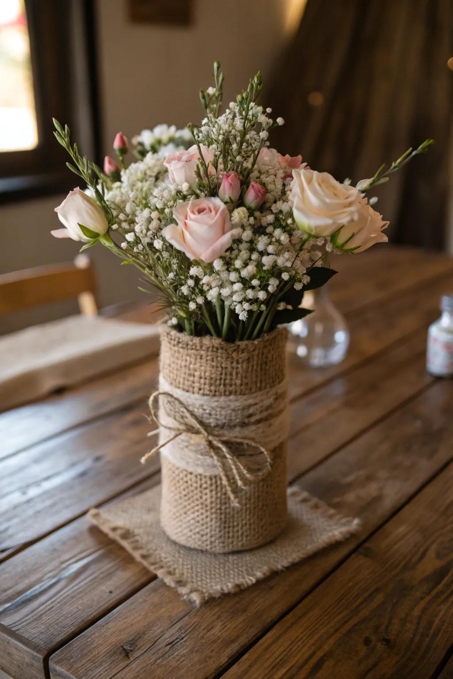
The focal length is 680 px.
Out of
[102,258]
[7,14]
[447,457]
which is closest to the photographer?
[447,457]

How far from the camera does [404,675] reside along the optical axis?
62 cm

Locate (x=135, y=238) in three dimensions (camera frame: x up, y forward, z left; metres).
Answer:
(0.10, 0.68, 0.09)

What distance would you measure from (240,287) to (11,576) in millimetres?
424

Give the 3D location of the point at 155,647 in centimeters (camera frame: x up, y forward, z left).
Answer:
(-30, 65, 7)

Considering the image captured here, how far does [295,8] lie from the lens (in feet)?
11.2

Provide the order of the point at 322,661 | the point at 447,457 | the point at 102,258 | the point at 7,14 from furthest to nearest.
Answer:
1. the point at 102,258
2. the point at 7,14
3. the point at 447,457
4. the point at 322,661

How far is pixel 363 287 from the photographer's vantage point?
186 cm

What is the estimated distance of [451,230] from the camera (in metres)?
3.33

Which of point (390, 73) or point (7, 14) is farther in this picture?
point (390, 73)

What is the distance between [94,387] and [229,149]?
71 centimetres

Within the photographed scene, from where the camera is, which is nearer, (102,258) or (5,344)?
(5,344)

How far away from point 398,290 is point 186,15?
5.70ft

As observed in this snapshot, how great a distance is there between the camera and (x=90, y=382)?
1286mm

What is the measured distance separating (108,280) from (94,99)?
72 centimetres

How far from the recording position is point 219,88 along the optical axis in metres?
0.71

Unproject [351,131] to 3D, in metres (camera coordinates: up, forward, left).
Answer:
(1.03, 3.33, -0.62)

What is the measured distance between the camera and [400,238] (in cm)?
348

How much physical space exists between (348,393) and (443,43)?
2.45 meters

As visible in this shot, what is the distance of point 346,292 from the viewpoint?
1812mm

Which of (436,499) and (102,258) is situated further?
(102,258)

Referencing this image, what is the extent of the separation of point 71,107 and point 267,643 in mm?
2313

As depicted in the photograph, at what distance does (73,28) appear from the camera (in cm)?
245
